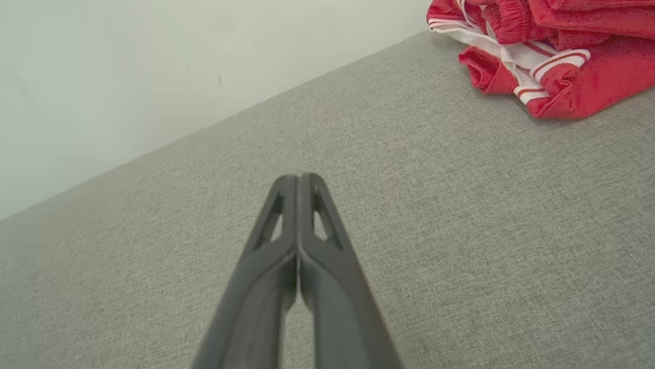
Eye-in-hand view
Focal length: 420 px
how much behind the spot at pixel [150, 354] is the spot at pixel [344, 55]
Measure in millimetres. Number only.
376

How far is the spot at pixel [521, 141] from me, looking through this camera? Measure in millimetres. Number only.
254

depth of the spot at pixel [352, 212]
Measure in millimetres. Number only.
260

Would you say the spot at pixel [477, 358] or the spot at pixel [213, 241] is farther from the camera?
spot at pixel [213, 241]

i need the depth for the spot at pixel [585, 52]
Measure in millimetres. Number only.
251

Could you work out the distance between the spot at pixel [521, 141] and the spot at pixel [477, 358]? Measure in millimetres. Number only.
136

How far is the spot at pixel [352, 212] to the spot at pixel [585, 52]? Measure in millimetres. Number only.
169

